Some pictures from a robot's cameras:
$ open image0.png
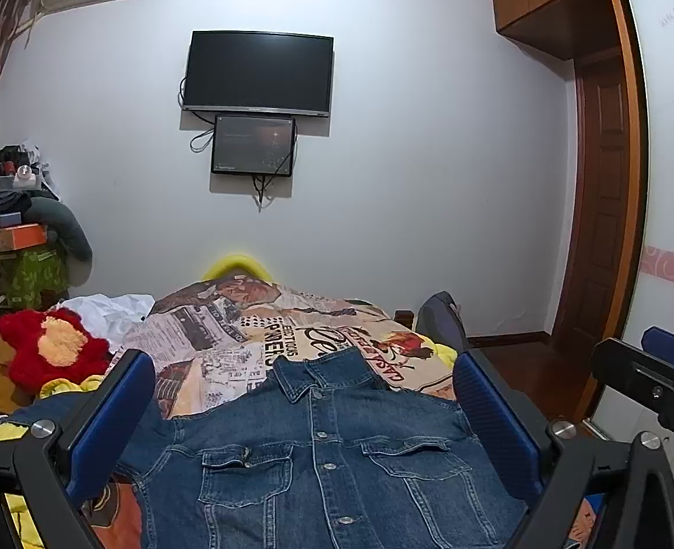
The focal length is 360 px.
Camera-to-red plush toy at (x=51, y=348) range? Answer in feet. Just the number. 1.9
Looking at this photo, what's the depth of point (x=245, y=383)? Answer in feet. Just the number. 2.2
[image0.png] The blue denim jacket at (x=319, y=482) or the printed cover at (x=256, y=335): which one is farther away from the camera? printed cover
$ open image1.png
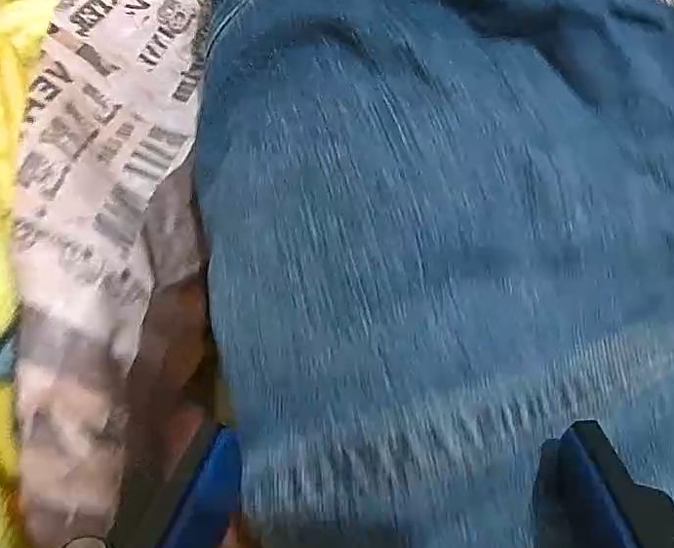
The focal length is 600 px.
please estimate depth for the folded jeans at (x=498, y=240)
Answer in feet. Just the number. 0.4
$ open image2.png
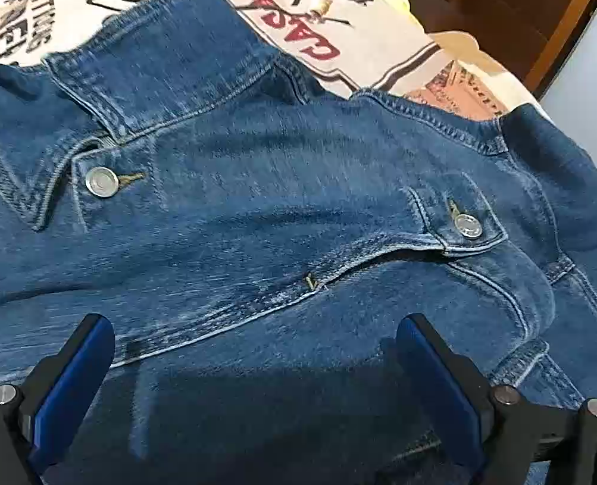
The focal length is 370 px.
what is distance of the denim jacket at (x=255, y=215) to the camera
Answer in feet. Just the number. 0.6
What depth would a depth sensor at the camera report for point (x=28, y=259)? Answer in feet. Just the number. 0.5
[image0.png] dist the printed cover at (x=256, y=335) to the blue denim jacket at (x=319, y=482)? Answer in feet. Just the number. 1.8
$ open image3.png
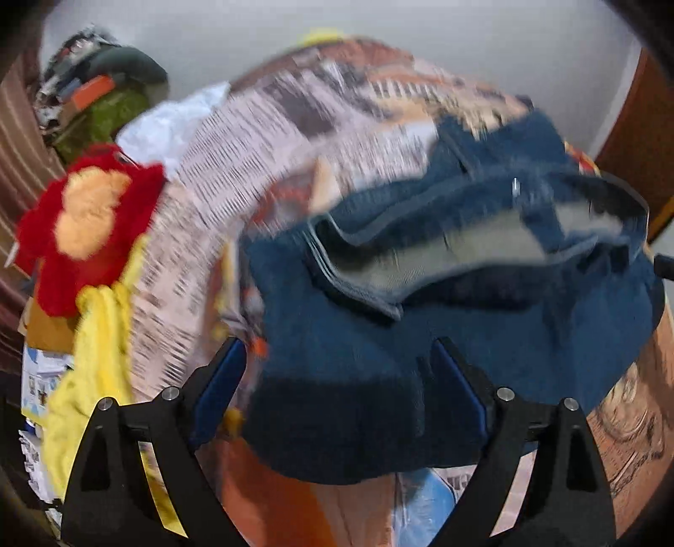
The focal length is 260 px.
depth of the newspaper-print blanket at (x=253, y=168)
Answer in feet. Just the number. 1.0
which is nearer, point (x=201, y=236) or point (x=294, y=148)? point (x=201, y=236)
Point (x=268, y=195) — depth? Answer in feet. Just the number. 0.8
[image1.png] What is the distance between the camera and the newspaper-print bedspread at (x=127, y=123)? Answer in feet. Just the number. 0.7
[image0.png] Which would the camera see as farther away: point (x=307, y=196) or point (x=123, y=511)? point (x=307, y=196)
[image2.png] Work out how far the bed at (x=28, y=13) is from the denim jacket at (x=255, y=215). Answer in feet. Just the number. 1.0
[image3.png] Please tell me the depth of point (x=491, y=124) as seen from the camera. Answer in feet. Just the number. 0.9
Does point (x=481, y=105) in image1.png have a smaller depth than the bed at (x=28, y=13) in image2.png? Yes
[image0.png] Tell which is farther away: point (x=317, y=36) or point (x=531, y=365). point (x=531, y=365)
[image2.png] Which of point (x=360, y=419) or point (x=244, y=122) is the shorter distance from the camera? point (x=360, y=419)
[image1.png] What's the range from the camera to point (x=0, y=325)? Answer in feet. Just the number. 0.5
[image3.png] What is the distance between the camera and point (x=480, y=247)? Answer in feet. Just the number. 0.6
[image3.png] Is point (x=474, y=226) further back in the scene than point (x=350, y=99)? No
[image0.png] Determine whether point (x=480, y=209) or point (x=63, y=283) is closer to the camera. point (x=63, y=283)
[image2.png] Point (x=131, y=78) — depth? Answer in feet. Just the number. 0.6
